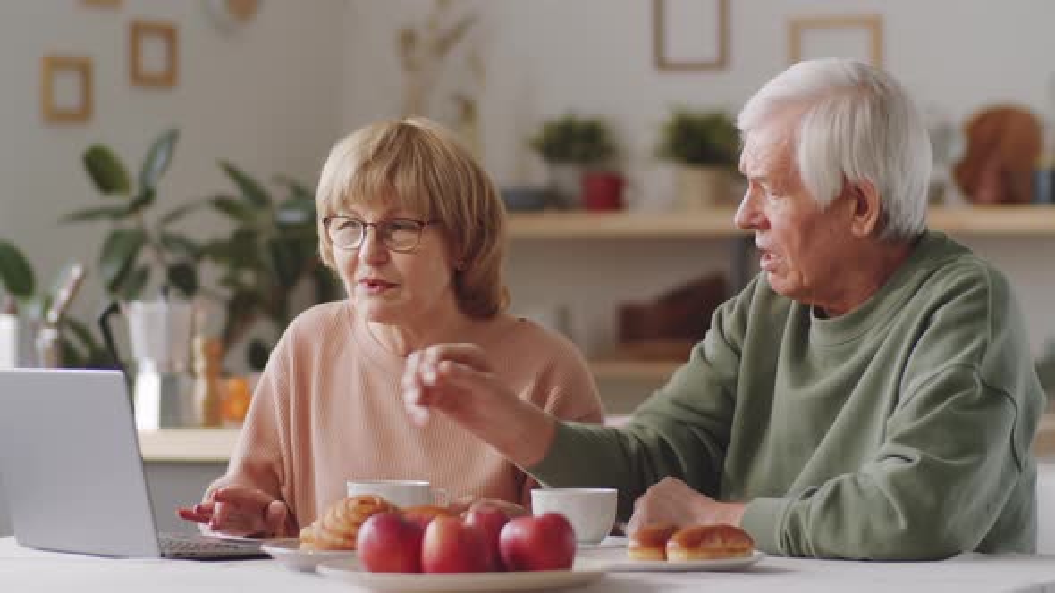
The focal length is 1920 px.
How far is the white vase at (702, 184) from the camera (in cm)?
564.1
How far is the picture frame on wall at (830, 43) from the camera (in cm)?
570.7
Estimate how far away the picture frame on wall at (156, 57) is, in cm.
544.7
